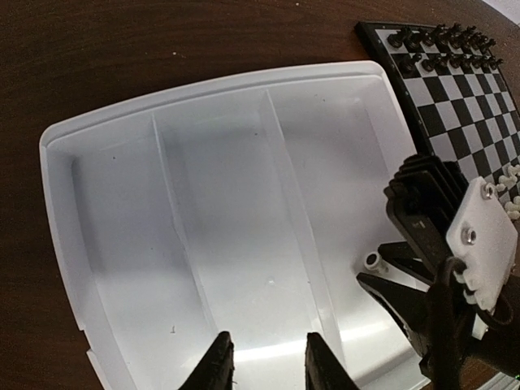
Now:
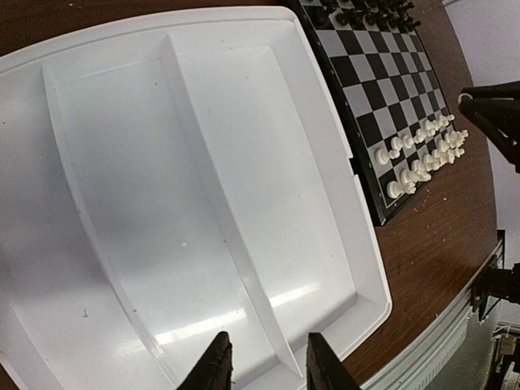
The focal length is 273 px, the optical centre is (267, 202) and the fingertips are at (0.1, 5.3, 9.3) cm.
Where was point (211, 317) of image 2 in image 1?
[285, 347]
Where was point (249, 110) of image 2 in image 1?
[341, 163]
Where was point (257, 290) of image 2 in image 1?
[330, 322]
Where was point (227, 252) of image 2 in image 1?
[310, 292]
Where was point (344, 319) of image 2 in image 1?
[401, 370]
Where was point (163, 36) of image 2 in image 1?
[261, 92]
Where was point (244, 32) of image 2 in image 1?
[336, 87]
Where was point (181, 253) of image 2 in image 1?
[268, 290]
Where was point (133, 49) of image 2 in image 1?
[234, 103]
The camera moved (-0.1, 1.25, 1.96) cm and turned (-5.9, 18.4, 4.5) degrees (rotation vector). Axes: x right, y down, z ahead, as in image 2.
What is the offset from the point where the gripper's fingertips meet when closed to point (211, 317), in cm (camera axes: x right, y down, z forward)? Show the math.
Match in image 1: (285, 347)
Lens distortion: too large to triangulate
Depth by eye ≈ 18.0 cm
Right of the camera ≈ -4.0 cm
Down from the camera ≈ 8.1 cm
Offset = (right, down, depth) − fingertips = (-4.0, 8.1, 18.0) − (0.1, 5.3, 9.3) = (-4.1, 2.8, 8.7) cm
Between the fingers? no
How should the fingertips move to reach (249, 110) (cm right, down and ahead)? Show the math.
Match in image 1: (341, 163)
Lens distortion: too large to triangulate
Depth by eye ≈ 20.3 cm
Right of the camera ≈ -1.4 cm
Down from the camera ≈ -7.1 cm
Offset = (right, down, depth) − fingertips = (-1.4, -7.1, 20.3) − (0.1, 5.3, 9.3) = (-1.5, -12.4, 11.0) cm
Between the fingers? no
